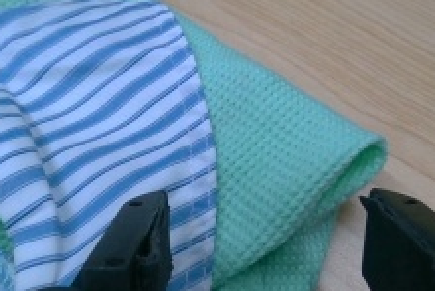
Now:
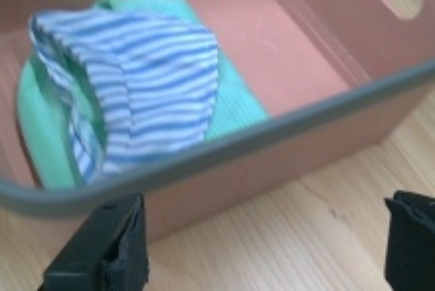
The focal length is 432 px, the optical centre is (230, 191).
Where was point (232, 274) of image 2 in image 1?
out of view
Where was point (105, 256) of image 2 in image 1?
on the gripper
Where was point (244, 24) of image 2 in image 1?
out of view
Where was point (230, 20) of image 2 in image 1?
out of view
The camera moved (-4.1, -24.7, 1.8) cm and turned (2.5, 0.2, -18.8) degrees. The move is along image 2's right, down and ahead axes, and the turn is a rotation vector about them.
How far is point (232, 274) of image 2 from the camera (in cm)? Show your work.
Match in image 1: out of view, so can't triangulate
Estimated depth ≈ 23.4 cm
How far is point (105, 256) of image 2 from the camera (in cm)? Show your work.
Match in image 1: it moves with the camera, so can't triangulate
Estimated depth ≈ 7.4 cm
